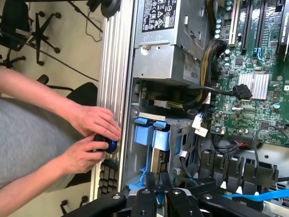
Estimate the camera's range to the small blue-lit knob @ <111, 145>.
1) 472 millimetres
2) 1596 millimetres
3) 868 millimetres
1)
Estimate the camera's range to the drive cage @ <180, 135>.
1) 30 millimetres
2) 64 millimetres
3) 133 millimetres
4) 279 millimetres
4)
Estimate the camera's range to the spot at pixel <184, 200>.
1) 356 millimetres
2) 178 millimetres
3) 89 millimetres
4) 715 millimetres
3)
Estimate the camera's range to the spot at pixel <59, 163>.
1) 762 millimetres
2) 270 millimetres
3) 453 millimetres
3)
Estimate the camera's range to the spot at pixel <11, 110>.
1) 365 millimetres
2) 531 millimetres
2)
Estimate the camera's range to the spot at pixel <208, 160>.
1) 128 millimetres
2) 275 millimetres
2)
Which of the spot at pixel <81, 79> and the spot at pixel <158, 110> is the camera farther from?
1) the spot at pixel <81, 79>
2) the spot at pixel <158, 110>
1)
What depth would a depth sensor at the camera report for the spot at pixel <80, 130>?
1) 481 millimetres
2) 675 millimetres
1)
